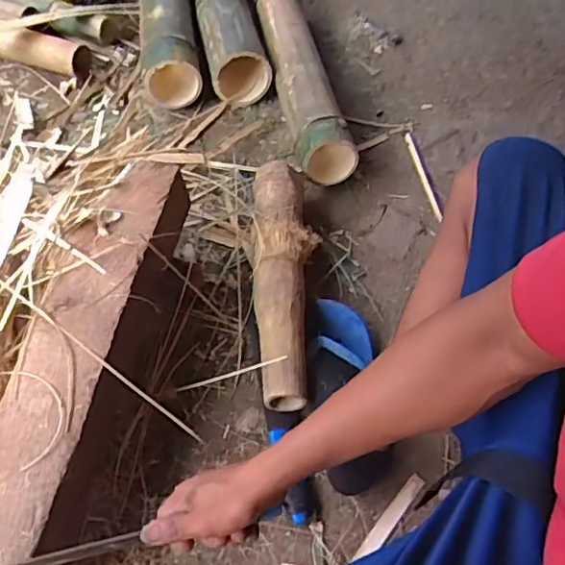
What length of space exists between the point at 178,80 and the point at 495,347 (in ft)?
3.105

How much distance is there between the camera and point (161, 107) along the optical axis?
4.079 ft

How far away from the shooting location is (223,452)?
825 mm

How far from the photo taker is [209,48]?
123.5cm

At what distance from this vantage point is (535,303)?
40.7 cm

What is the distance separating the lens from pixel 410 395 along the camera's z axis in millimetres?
489

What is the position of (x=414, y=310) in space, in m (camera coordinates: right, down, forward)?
(0.149, 0.032, 0.675)

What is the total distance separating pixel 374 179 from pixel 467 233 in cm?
55.5

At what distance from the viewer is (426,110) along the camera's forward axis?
1.318 m

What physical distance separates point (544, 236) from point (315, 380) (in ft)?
1.268

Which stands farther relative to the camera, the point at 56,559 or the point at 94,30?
the point at 94,30

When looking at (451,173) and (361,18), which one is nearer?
(451,173)

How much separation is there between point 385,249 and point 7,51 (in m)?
0.935

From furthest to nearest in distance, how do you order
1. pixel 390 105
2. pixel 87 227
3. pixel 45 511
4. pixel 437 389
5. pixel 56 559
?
pixel 390 105 > pixel 87 227 > pixel 45 511 > pixel 56 559 > pixel 437 389

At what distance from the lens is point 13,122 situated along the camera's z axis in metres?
1.244

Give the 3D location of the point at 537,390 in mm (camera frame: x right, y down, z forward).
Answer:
(200, 85, 469)

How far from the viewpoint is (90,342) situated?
73.3 centimetres

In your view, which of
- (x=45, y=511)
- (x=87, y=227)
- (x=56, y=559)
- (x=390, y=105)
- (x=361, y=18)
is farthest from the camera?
(x=361, y=18)

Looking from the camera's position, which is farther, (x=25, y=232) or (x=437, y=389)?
(x=25, y=232)

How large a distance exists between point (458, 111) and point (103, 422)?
0.987 m

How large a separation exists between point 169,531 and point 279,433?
0.316 meters

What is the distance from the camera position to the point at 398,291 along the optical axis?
1.007 m

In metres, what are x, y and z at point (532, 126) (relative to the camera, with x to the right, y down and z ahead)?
(0.542, -0.338, 1.294)
